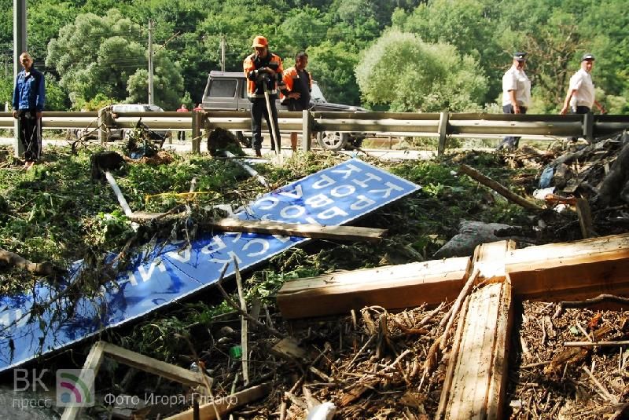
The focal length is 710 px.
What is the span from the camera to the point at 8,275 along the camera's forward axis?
649 centimetres

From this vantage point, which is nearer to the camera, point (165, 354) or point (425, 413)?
point (425, 413)

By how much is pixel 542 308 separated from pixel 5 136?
21.9 meters

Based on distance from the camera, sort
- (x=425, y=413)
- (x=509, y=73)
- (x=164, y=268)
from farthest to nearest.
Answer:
1. (x=509, y=73)
2. (x=164, y=268)
3. (x=425, y=413)

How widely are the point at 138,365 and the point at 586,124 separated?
8829 millimetres

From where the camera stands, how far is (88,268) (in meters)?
6.05

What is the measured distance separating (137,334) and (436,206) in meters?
3.76

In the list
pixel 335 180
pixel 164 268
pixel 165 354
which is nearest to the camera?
pixel 165 354

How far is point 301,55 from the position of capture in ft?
42.3

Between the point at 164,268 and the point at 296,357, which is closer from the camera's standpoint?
the point at 296,357

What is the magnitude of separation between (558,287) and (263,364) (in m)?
1.80

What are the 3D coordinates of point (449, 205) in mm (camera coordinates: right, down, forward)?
(1526, -53, 8055)

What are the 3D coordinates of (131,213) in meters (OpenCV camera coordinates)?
(-2.01, 0.04, 7.80)

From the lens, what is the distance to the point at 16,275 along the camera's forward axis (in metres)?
6.46

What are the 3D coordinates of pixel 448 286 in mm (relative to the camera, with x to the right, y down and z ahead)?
(773, 444, 4102)

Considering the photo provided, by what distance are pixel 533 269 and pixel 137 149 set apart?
8.42 meters

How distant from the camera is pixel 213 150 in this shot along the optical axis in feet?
37.3

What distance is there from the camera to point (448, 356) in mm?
3637

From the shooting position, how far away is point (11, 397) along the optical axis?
16.1 ft

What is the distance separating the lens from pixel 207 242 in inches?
272

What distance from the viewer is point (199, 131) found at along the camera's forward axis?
13.7m

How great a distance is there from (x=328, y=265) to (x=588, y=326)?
2979mm

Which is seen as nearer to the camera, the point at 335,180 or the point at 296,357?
the point at 296,357
